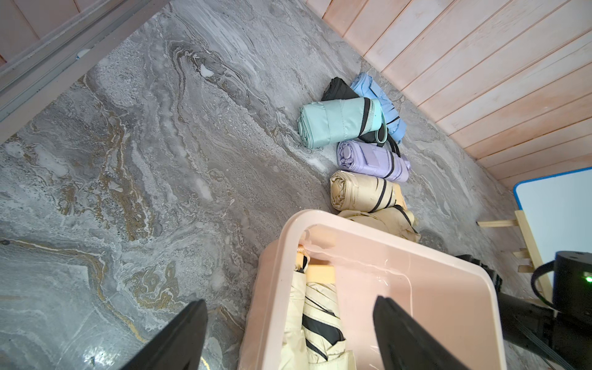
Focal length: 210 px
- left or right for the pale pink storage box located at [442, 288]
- right
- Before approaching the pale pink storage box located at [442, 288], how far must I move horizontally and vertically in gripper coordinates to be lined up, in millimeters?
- 210 mm right, then 155 mm down
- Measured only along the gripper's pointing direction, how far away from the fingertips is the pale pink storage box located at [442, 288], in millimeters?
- approximately 135 mm
